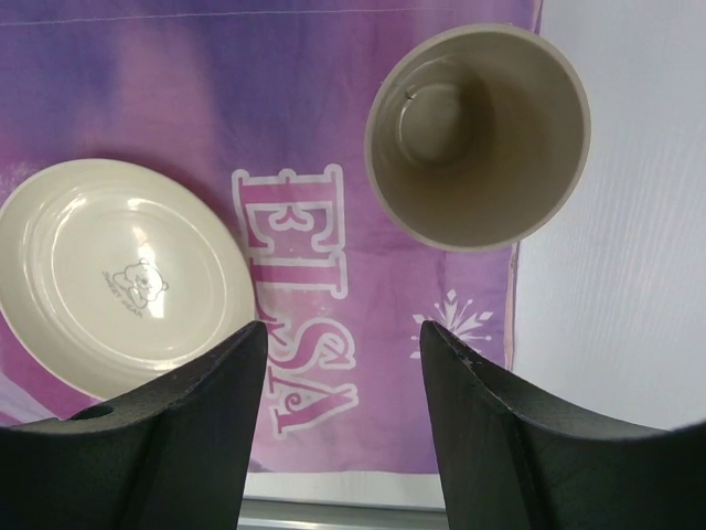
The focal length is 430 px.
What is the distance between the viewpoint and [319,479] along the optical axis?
0.403 metres

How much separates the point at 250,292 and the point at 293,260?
4.0 centimetres

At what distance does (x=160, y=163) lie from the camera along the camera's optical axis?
0.986 ft

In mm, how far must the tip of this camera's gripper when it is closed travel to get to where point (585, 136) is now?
118

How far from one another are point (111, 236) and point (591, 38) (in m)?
0.353

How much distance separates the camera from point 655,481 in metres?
0.041

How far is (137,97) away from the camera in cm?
28.7

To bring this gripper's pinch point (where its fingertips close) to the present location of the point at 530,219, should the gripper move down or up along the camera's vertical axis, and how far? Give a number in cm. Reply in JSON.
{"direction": "up", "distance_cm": 4.1}

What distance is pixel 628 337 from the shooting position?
0.334m

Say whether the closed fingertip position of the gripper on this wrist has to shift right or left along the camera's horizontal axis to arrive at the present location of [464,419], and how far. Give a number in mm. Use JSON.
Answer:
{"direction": "right", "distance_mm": 28}

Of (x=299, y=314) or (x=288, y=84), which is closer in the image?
(x=288, y=84)

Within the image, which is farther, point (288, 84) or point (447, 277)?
point (447, 277)

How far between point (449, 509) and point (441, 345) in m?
0.041

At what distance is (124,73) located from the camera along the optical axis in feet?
0.926

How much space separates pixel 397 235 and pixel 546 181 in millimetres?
132

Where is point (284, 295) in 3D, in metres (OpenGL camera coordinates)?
(-0.052, -0.020, -0.329)

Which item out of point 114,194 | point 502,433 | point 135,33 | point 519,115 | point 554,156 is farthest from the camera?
point 114,194

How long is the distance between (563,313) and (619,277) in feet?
0.154

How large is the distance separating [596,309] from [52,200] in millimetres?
408

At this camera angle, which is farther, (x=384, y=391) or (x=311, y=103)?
(x=384, y=391)

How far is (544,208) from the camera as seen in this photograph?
7.11 inches

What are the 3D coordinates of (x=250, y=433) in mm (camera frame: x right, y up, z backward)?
(-29, -47, -124)

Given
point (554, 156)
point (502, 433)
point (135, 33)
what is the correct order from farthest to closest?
point (135, 33) > point (554, 156) > point (502, 433)

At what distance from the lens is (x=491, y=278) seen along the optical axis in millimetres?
318

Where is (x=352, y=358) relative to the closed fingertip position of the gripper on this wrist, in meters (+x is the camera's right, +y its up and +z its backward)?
(0.003, -0.052, -0.202)

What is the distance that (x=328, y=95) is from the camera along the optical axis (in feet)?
0.923

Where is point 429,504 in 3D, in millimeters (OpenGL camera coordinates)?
(73, -224, -409)
